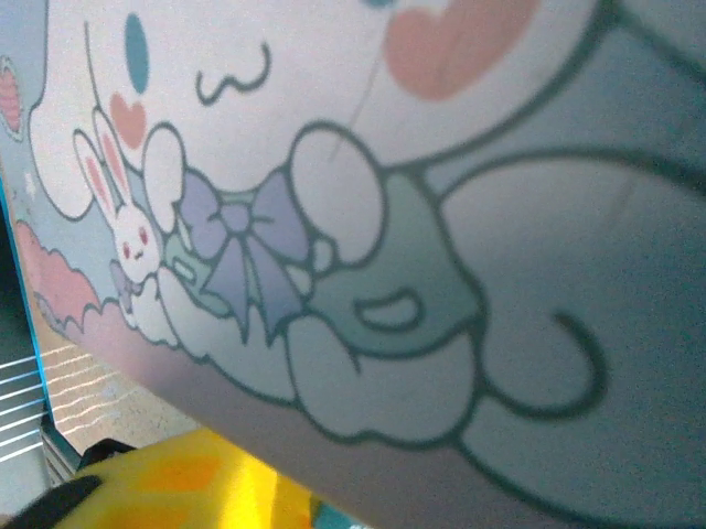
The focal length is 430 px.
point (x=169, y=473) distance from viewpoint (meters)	0.07
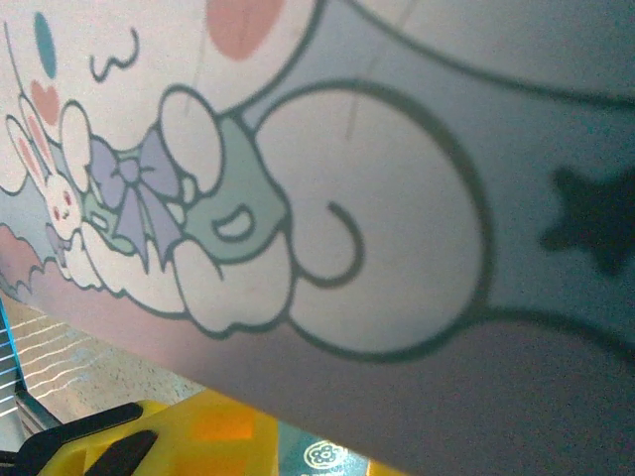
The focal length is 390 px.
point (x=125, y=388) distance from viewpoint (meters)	0.27
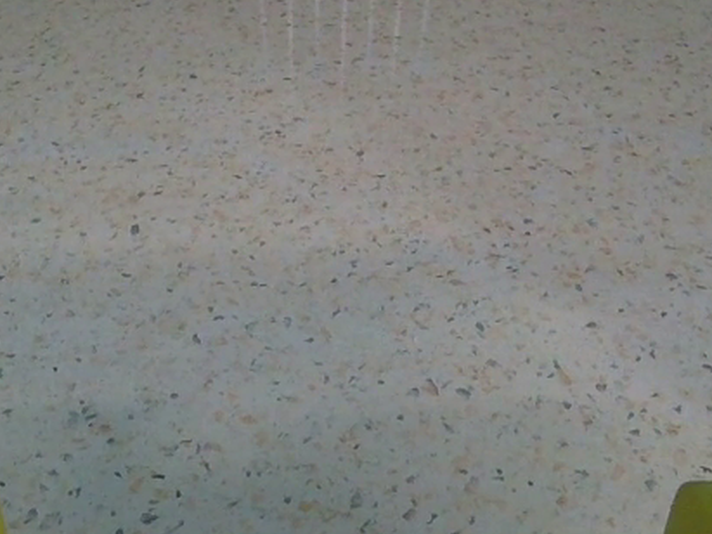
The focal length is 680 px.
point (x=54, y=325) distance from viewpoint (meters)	0.21
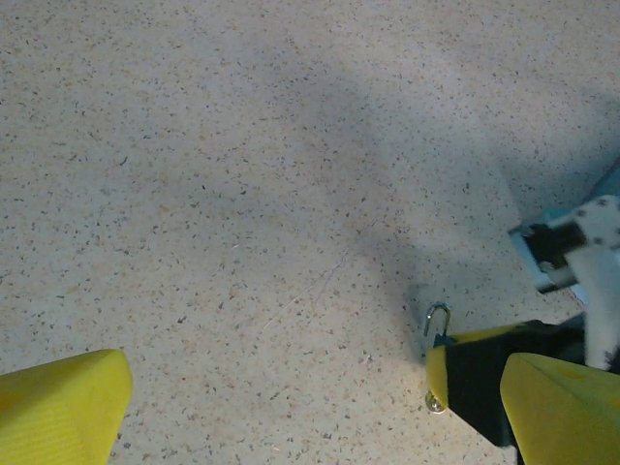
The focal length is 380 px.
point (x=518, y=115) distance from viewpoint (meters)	0.35
